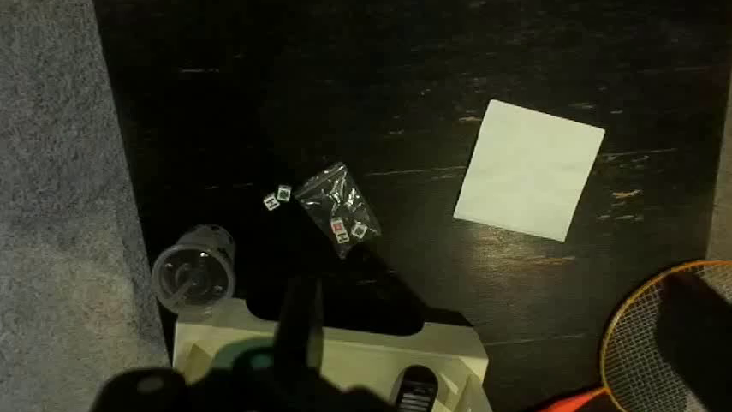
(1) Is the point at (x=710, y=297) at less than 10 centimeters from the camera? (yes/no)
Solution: no
